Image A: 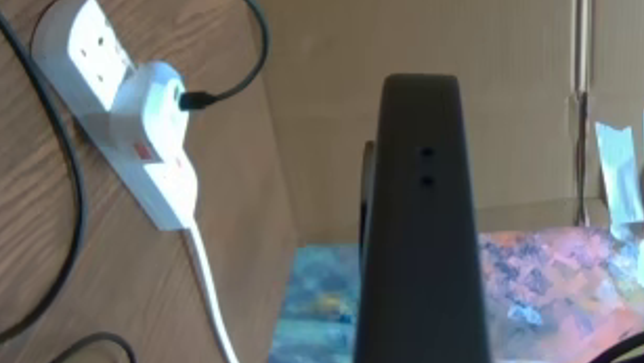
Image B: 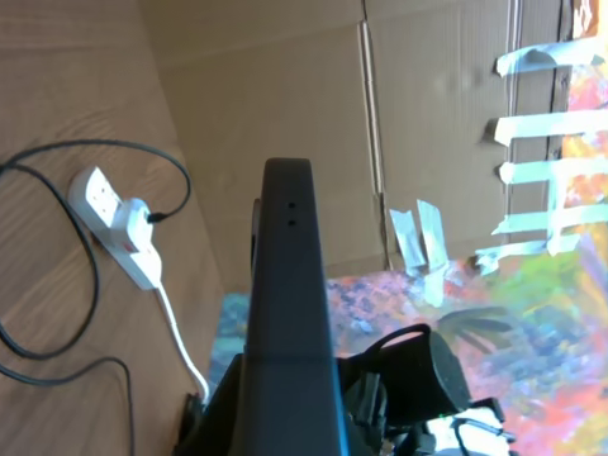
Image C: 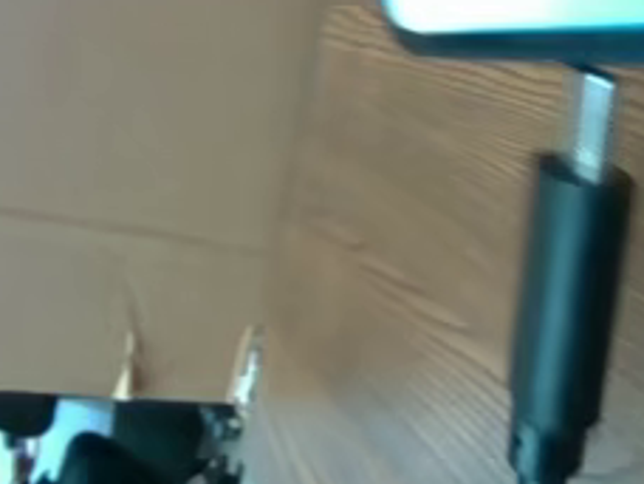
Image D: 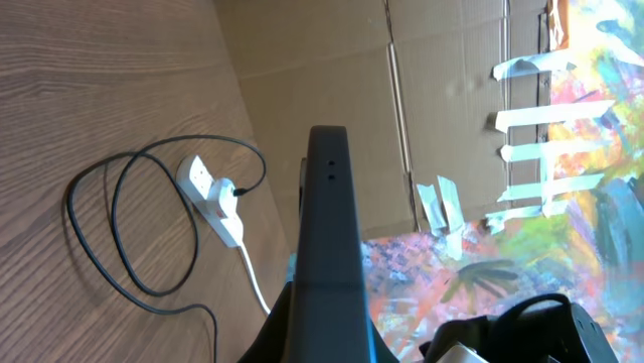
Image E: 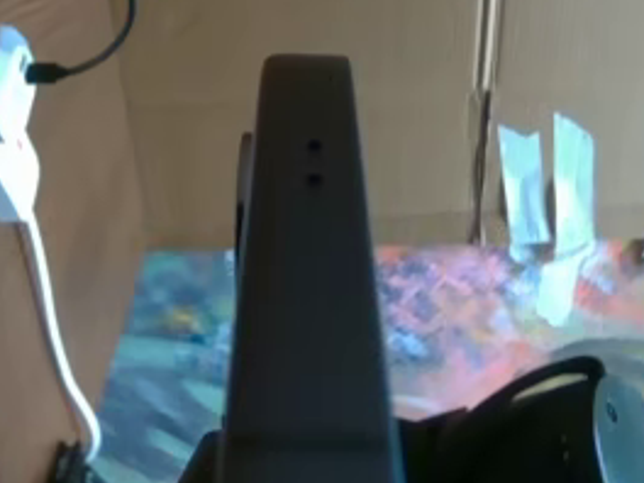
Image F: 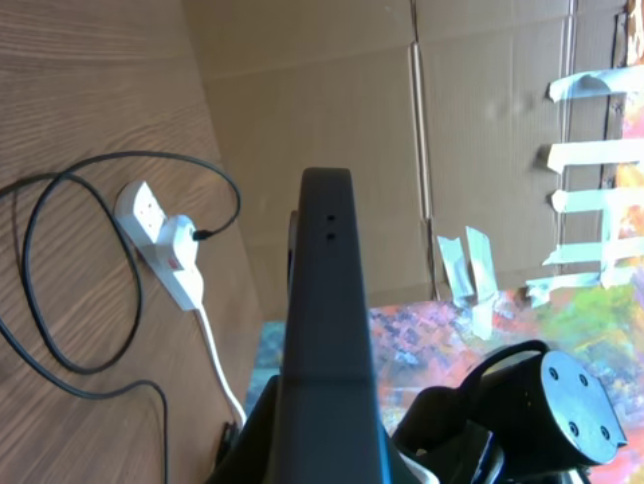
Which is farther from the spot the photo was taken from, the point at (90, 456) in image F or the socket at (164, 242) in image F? the socket at (164, 242) in image F
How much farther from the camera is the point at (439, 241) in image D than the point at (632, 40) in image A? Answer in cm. 26.2 cm
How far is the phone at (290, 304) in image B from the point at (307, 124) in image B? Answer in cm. 88.5 cm
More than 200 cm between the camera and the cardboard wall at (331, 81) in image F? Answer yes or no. no
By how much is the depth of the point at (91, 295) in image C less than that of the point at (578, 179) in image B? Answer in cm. 19.1 cm
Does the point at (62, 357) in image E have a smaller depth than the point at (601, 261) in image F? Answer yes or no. yes
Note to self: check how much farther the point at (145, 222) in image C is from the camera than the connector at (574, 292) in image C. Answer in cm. 75.3 cm
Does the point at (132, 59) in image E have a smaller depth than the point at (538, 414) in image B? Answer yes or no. yes
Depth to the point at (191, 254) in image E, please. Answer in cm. 109.1 cm
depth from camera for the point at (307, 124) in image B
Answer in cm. 92.9 cm
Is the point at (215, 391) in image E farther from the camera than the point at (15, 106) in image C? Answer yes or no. yes
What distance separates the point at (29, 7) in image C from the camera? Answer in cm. 76.8 cm
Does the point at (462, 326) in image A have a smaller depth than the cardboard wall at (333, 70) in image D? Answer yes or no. yes
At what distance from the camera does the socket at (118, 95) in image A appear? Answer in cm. 47.3 cm
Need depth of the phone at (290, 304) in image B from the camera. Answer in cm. 7.9 cm
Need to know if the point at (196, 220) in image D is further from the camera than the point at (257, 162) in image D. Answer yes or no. no
